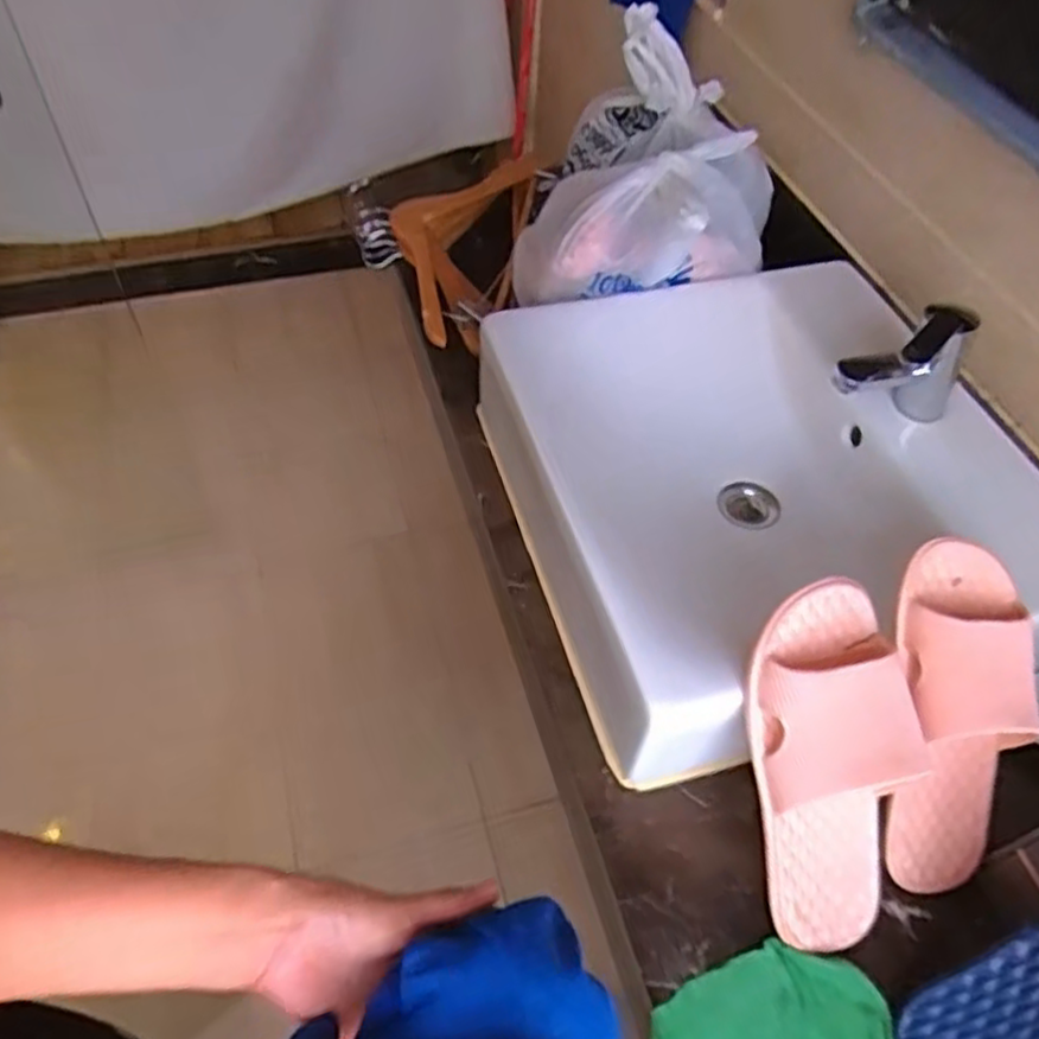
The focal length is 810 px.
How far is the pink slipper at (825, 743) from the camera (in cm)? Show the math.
Edge pixels: (818, 581), (863, 937)
Real size across the line of sight ≈ 25.0 cm
Size in pixels = √((863 − 818)² + (937 − 581)²) = 359 px
Depth = focal length × real size ÷ size in pixels = 810 × 25.0 ÷ 359 = 56.4 cm
